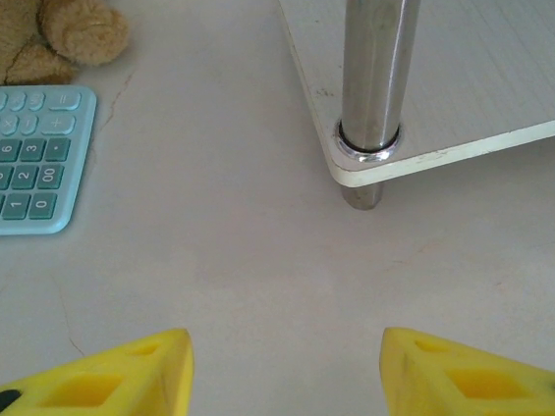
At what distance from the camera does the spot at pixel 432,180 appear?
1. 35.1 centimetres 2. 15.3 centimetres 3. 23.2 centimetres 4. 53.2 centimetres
3

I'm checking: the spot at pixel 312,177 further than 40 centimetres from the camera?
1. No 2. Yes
1

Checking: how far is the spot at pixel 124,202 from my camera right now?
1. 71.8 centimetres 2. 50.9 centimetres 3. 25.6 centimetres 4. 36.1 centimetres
3

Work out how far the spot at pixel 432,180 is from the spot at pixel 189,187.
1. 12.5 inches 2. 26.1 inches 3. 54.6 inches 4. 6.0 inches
4

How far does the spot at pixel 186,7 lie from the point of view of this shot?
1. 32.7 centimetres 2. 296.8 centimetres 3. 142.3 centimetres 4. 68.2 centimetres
1

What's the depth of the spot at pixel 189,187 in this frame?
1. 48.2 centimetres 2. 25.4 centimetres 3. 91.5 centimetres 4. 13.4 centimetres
2

